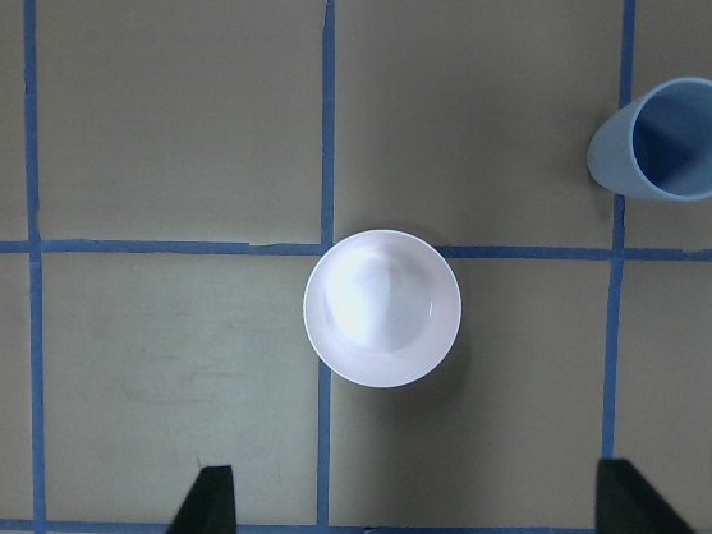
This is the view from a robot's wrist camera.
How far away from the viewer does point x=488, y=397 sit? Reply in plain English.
The depth of point x=488, y=397 is 49.8 cm.
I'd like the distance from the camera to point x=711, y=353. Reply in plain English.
The scene depth at point x=711, y=353 is 49.3 cm.
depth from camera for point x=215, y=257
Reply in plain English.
Seen from the camera, point x=215, y=257 lies at a depth of 49.2 cm.
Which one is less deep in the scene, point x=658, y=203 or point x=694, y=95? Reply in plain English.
Between point x=658, y=203 and point x=694, y=95, the lens is nearest to point x=694, y=95.
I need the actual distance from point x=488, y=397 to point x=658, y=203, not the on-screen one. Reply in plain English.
Between point x=488, y=397 and point x=658, y=203, the distance is 21.4 cm.
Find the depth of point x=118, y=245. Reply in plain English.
Point x=118, y=245 appears at a camera distance of 49.2 cm.
